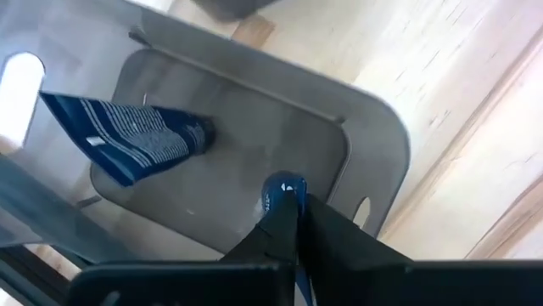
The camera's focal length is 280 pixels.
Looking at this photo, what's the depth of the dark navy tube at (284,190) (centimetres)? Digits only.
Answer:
10.6
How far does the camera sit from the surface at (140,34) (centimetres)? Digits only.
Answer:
19.9
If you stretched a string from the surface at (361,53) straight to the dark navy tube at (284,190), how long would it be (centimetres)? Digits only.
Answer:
12.5
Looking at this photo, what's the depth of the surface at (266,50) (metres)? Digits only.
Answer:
0.190
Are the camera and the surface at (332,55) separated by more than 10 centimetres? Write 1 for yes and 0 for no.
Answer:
1
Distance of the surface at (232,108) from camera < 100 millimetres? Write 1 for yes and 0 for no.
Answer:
0
